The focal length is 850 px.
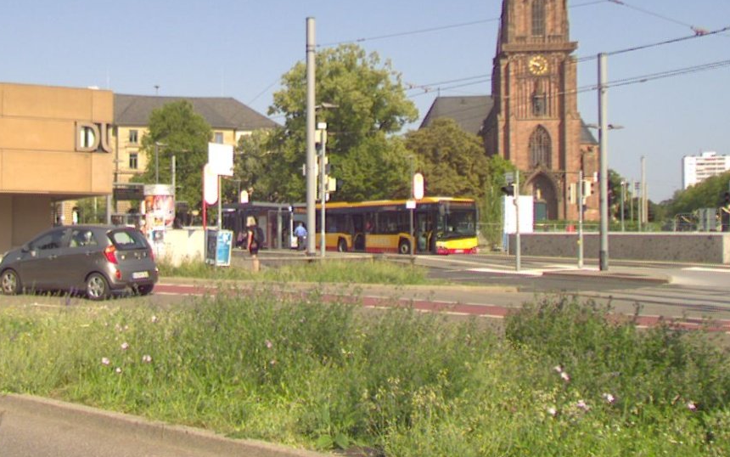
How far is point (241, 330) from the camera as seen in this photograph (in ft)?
25.2

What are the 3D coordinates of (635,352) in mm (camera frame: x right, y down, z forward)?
(1980, 906, 6903)

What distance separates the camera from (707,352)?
6.63 metres

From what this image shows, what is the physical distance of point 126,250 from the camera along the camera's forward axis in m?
15.7

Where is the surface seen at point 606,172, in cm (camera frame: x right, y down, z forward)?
(783, -185, 3026)

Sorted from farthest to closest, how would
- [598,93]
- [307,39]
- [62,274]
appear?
[598,93] → [307,39] → [62,274]

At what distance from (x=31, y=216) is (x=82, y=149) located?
16.3 ft

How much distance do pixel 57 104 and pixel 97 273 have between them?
22.9m

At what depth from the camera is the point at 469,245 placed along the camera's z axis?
42874mm

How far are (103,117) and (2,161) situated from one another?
16.4ft

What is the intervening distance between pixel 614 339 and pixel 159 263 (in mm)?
11354

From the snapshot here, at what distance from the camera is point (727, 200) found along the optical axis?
37.7 metres

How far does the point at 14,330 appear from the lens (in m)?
8.81

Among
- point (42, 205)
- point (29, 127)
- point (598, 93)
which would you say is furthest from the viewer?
point (42, 205)

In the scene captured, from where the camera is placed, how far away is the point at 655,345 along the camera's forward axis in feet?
23.7

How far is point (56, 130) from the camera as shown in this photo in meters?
36.1

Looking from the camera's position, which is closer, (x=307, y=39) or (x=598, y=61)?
(x=307, y=39)

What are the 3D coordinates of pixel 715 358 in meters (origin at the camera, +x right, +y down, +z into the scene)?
(2.31, 0.84, 6.29)

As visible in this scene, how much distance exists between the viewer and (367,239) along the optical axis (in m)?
46.7

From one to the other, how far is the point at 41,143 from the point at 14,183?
2.12 m

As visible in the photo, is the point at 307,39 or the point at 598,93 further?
the point at 598,93

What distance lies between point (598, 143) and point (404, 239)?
15.2 meters

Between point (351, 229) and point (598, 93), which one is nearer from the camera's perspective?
point (598, 93)
